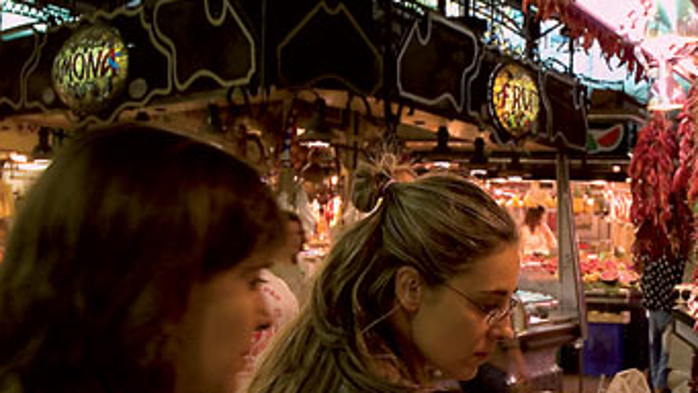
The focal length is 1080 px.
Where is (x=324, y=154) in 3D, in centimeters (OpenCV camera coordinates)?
(-21, -37, 956)

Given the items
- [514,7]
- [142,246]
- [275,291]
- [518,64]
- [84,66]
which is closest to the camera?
[142,246]

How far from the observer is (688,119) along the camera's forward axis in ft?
17.6

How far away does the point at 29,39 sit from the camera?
33.0ft

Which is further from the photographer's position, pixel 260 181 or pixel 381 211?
pixel 381 211

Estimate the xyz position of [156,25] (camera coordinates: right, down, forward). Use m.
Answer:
(-1.44, -1.29, 8.37)

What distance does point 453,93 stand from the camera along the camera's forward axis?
9.46 meters

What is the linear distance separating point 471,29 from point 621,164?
674cm

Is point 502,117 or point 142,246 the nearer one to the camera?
point 142,246

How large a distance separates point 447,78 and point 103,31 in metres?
2.86

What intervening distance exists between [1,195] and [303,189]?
5722mm

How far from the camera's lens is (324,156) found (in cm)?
954

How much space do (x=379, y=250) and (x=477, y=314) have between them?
200 millimetres

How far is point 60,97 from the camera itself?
29.1 feet

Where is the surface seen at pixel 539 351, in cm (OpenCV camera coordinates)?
(185, 150, 1035)

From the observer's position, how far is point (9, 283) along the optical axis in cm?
103

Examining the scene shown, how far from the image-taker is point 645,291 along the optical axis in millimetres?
9881

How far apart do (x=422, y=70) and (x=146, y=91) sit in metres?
2.20

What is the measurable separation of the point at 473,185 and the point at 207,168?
0.92 metres

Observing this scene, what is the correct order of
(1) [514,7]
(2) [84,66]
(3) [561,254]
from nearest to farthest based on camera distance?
(2) [84,66]
(3) [561,254]
(1) [514,7]

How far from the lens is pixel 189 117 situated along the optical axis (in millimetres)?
9175

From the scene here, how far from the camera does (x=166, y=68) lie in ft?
27.2
